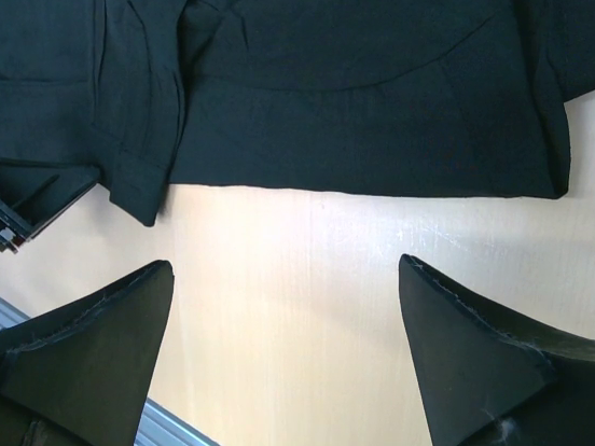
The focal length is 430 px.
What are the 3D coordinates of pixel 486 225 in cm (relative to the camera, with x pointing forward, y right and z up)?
(20.2, 9.0, -0.1)

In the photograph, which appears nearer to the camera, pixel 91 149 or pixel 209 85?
pixel 209 85

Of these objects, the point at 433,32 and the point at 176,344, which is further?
the point at 176,344

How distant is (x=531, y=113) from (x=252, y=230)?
0.184 meters

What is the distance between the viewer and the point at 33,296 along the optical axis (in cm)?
56.8

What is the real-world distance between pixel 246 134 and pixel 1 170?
7.73 inches

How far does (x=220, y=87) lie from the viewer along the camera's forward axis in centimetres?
27.8

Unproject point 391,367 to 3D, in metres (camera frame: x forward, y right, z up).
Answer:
(0.252, 0.056, -0.085)

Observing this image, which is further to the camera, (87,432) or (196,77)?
(196,77)

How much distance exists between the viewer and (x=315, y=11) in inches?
8.82

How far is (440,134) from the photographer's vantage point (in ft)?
0.658

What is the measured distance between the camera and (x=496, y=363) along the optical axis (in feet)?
0.247

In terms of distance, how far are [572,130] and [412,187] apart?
73mm

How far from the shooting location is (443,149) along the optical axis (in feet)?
0.660

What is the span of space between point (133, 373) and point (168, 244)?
0.253 m

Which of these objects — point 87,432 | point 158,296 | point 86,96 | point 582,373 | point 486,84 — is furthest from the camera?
point 86,96

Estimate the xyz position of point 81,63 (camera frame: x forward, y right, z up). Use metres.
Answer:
(0.370, -0.191, 0.141)

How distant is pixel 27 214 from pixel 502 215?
327 millimetres

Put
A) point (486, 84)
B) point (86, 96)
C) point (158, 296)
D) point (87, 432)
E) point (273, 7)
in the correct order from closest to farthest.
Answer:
point (87, 432)
point (158, 296)
point (486, 84)
point (273, 7)
point (86, 96)

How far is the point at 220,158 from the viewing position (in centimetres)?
29.3

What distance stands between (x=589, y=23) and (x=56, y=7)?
1.365ft

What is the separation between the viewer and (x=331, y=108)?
233 mm

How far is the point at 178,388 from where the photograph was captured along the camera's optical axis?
1.306 feet
